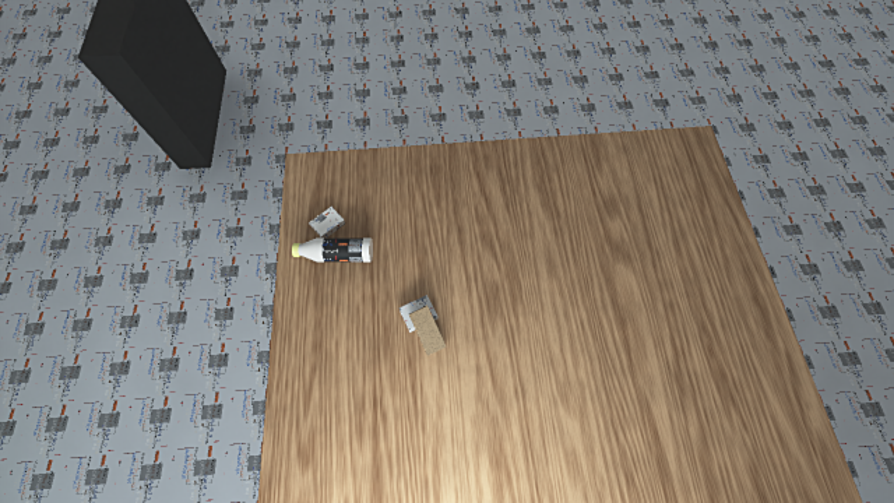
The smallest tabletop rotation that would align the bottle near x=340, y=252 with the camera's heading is 89°.
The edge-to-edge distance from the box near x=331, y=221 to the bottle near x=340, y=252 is 1.0 cm.
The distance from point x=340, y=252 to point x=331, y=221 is 9.9 cm.
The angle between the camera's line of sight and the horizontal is 65°.
